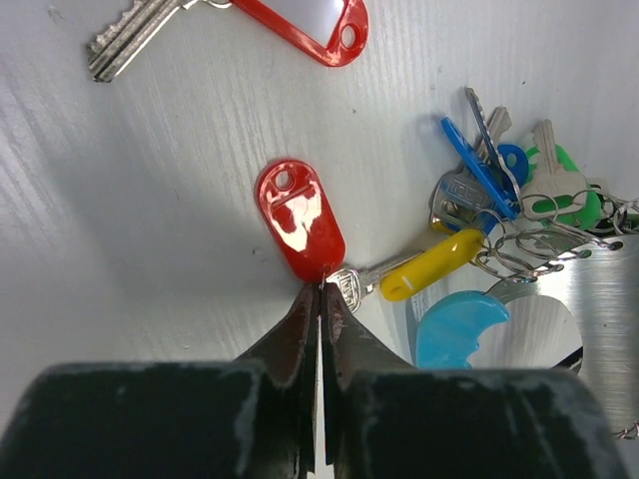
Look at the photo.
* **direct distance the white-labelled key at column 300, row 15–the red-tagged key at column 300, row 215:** 5.9 cm
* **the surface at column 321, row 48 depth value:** 11.3 cm
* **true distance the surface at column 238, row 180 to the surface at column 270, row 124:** 1.9 cm
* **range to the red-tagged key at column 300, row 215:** 13.1 cm
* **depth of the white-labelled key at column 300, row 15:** 10.8 cm
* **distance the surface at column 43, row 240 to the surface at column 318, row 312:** 7.5 cm
